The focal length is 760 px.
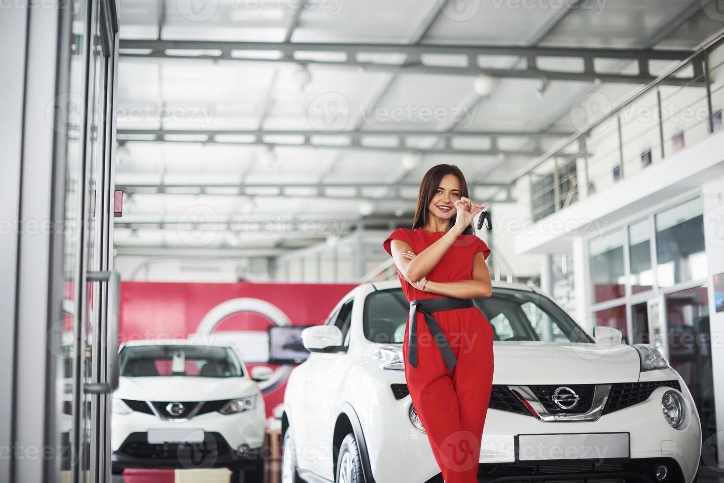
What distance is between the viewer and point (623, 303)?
11664mm

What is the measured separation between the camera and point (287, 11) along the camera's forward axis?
33.5 ft

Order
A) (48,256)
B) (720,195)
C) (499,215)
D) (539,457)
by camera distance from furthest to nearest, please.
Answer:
(499,215)
(720,195)
(539,457)
(48,256)

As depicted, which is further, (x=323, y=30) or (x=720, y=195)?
(x=323, y=30)

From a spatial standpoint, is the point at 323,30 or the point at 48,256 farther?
the point at 323,30

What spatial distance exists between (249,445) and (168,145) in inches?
422

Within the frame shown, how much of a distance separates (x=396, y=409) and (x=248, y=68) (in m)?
9.67

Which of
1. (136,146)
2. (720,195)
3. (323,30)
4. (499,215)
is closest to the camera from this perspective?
(720,195)

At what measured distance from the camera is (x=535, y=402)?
3.38m

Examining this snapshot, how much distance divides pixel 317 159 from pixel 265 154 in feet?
9.04

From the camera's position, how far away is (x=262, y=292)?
13.9 meters

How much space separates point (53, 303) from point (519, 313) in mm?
3356

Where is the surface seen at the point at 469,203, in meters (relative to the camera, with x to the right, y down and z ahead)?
(0.39, -0.14, 2.77)

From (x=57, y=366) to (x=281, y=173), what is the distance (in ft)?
54.7

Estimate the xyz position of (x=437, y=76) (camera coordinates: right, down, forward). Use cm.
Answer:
(124, -274, 1259)

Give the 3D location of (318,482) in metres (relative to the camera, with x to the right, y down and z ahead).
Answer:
(-0.26, 1.43, 4.50)

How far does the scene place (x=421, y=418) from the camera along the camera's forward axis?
274cm

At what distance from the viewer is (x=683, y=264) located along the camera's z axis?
9.78 metres

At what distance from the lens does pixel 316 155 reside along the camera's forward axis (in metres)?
17.1

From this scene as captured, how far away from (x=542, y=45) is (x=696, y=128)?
8.34ft

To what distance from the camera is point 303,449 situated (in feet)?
16.5

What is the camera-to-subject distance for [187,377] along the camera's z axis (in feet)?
23.7
